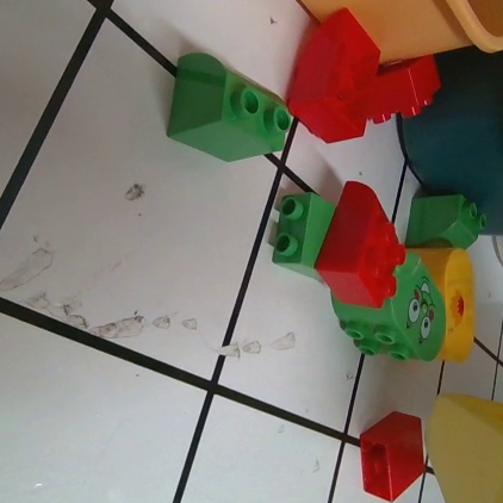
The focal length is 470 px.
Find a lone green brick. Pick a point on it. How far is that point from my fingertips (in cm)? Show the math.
Where the fingertips would meet: at (195, 416), depth ≈ 9.4 cm
Lone green brick: at (227, 109), depth ≈ 15.0 cm
Forward = object depth − fingertip depth = 15.0 − 9.4 = 5.6 cm
Right of the fingertips ≈ 1.1 cm
Down from the fingertips ≈ -7.7 cm
Straight-line distance = √(forward² + right² + down²) = √(5.6² + 1.1² + (-7.7)²) = 9.6 cm
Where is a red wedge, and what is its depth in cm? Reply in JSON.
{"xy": [358, 242], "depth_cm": 19.3}
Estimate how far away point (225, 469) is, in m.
0.186
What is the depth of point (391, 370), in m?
0.270
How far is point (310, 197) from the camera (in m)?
0.200
